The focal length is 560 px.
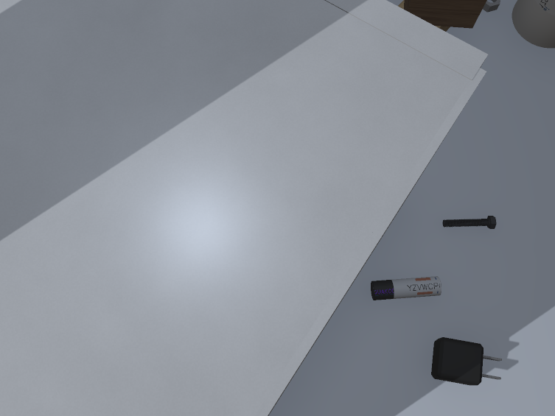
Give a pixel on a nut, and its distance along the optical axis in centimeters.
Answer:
(495, 1), 49.8 centimeters

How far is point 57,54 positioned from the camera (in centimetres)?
25.8

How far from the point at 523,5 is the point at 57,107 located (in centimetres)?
40.0

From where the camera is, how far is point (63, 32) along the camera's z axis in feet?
0.858

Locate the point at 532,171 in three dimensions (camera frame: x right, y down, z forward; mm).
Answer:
(206, -30, 452)

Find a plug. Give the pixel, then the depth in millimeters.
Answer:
(459,361), 386 millimeters

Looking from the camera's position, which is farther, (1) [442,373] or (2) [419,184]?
(2) [419,184]

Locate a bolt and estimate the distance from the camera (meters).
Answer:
[472,222], 0.433 meters

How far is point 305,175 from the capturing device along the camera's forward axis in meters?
0.238

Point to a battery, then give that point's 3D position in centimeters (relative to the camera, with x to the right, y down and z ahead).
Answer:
(405,288), at (9.4, 5.9, 41.1)

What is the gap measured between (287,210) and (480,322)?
249 mm

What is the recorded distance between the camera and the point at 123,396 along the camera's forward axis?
0.694 ft

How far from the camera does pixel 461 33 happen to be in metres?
0.493

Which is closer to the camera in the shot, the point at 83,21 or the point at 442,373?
the point at 83,21

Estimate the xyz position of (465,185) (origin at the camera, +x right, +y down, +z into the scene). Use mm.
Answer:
(151, -18, 449)

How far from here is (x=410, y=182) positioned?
23.6 centimetres

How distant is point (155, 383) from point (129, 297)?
35 millimetres

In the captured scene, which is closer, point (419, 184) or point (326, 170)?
point (326, 170)

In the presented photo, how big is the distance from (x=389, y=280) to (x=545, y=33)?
0.253 meters

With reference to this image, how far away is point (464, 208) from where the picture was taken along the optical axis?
1.455 ft

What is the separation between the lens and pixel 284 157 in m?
0.240
